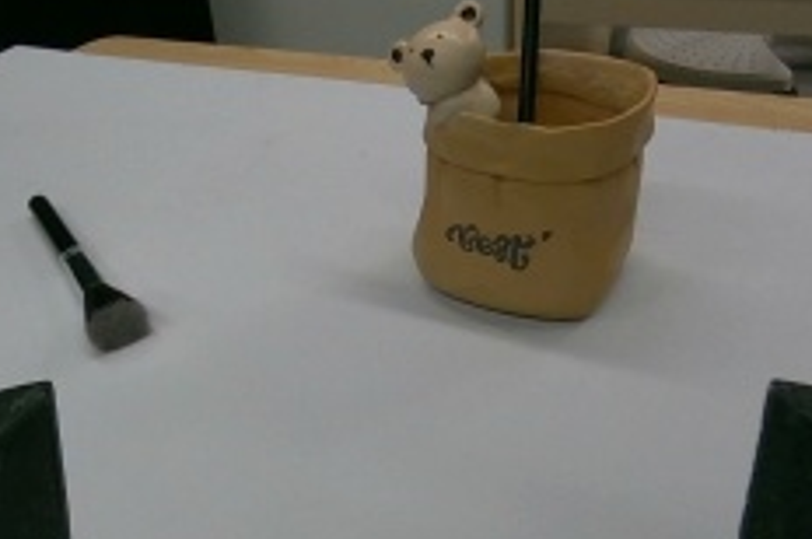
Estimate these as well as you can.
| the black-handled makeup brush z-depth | 13.0 inches. |
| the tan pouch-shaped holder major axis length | 4.0 inches. |
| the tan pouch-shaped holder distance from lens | 9.8 inches. |
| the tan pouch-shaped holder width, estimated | 2.8 inches. |
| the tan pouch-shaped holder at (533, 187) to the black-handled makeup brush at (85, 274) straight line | 7.6 inches. |
